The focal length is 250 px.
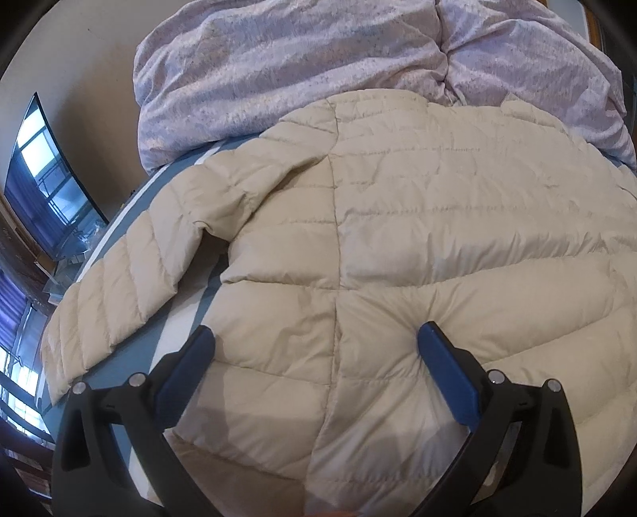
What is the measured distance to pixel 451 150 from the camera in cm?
16.7

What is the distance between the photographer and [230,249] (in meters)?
0.151

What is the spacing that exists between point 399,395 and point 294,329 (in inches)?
2.06

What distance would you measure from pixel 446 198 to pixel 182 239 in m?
0.169

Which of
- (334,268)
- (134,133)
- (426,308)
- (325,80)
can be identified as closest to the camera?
(426,308)

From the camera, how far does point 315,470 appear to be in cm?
6.6

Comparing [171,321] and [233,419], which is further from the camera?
[171,321]

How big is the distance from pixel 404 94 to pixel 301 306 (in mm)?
301

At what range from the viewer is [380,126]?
21.5 cm

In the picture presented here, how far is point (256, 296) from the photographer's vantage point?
0.116 m

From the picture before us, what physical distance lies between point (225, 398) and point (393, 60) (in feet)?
1.394

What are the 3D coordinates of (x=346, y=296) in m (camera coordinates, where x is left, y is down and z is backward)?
(-0.013, 0.016, -0.109)

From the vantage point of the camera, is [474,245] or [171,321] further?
[171,321]

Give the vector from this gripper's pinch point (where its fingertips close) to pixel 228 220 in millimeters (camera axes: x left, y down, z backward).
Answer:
(57, -61, -20)

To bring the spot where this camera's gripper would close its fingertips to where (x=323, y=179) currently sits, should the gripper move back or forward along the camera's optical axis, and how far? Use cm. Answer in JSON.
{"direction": "forward", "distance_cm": 4.3}

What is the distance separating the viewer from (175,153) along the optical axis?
38.6cm

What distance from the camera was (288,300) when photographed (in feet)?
0.370

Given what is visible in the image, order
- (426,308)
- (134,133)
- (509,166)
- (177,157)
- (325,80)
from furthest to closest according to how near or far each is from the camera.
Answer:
1. (134,133)
2. (177,157)
3. (325,80)
4. (509,166)
5. (426,308)

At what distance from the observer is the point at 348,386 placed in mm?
85

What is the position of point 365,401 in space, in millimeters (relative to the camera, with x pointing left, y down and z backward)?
(-18, 53, -79)

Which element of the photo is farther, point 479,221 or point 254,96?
point 254,96

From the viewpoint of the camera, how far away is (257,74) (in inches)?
11.70

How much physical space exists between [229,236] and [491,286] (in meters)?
0.150

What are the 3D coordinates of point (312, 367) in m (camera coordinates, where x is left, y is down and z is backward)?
(0.002, 0.044, -0.094)

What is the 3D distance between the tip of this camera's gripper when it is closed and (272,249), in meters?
0.047

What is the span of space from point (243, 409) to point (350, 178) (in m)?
0.154

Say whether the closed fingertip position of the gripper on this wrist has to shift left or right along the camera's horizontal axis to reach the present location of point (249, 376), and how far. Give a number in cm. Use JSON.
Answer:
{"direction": "left", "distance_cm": 2.9}
